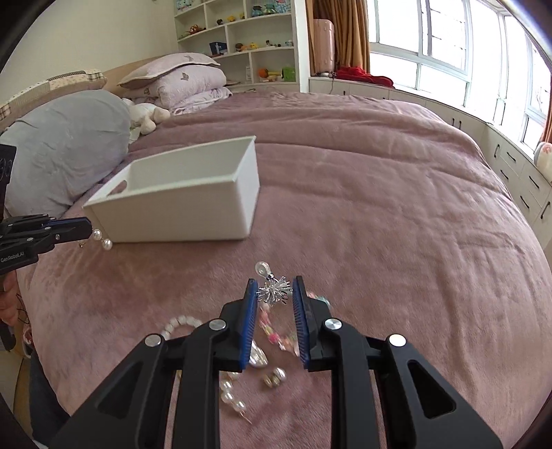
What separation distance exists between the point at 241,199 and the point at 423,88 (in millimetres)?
2617

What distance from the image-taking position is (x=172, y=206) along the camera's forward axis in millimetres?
254

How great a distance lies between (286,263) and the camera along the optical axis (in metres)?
0.260

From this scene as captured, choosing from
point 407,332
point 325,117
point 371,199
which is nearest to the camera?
point 407,332

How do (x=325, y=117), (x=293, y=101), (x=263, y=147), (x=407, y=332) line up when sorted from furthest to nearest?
(x=293, y=101)
(x=325, y=117)
(x=263, y=147)
(x=407, y=332)

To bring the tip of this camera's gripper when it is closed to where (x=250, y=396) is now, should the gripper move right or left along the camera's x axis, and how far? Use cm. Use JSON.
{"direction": "left", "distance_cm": 2.4}

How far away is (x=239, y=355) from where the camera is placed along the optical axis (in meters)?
0.062

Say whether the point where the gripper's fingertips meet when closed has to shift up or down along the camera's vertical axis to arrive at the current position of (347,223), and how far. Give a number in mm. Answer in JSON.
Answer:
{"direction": "up", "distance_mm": 46}

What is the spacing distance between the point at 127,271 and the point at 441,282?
1.462ft

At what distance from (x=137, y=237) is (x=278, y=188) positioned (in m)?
0.270

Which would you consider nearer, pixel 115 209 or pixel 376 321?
pixel 376 321

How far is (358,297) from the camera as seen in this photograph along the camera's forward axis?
0.215 meters

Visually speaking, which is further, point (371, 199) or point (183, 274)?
point (371, 199)

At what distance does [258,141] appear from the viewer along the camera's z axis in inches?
22.18

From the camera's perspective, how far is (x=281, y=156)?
47.6 centimetres

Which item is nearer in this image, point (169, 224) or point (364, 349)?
point (364, 349)

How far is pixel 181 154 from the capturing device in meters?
0.371

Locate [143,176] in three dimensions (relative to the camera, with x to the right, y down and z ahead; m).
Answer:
(-0.299, -0.119, 0.398)

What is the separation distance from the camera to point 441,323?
0.168m

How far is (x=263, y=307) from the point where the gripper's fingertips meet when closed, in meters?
0.102

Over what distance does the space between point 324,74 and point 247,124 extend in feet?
5.019

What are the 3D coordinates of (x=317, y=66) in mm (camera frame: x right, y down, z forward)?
(378, -1500, 1499)

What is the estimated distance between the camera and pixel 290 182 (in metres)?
0.398

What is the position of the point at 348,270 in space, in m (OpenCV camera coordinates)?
(0.087, 0.049, 0.243)

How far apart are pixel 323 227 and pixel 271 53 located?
1626 mm

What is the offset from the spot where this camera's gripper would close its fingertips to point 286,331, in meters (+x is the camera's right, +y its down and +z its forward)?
(0.009, 0.067, 0.069)

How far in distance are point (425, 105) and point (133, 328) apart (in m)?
2.175
